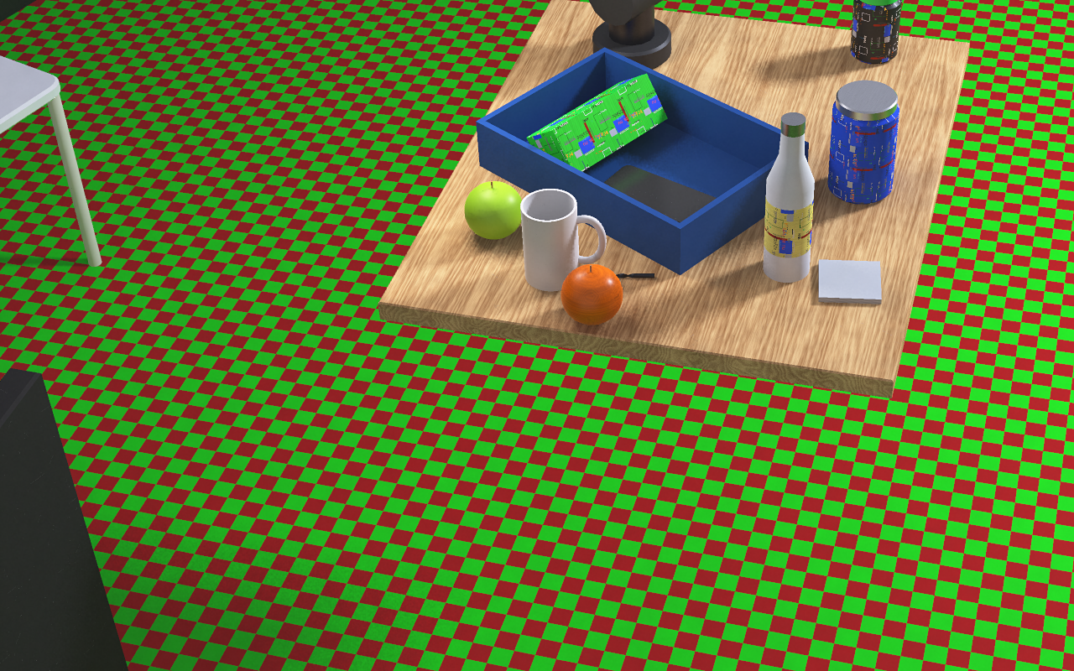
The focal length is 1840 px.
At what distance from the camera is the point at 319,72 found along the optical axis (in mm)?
4566

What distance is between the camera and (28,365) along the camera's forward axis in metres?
3.748

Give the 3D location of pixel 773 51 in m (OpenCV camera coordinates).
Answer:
(0.360, -0.433, 2.806)

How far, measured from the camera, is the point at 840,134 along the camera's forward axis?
2436 mm

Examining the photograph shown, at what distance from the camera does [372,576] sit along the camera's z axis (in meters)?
3.252

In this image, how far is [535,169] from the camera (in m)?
2.512

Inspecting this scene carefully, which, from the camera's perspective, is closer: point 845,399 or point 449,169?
point 845,399

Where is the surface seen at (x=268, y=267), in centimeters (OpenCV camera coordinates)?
(-57.9, -14.7, 396.3)

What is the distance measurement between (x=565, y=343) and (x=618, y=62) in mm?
539

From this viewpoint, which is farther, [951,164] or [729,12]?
[729,12]

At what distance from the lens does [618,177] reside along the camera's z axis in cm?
255.1

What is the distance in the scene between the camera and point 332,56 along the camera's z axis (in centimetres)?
462.2

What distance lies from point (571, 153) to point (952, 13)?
2419 mm

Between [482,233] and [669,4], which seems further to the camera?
[669,4]

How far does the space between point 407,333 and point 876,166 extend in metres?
1.517

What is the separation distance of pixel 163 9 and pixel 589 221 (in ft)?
9.228

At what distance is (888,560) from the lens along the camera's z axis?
322.2cm
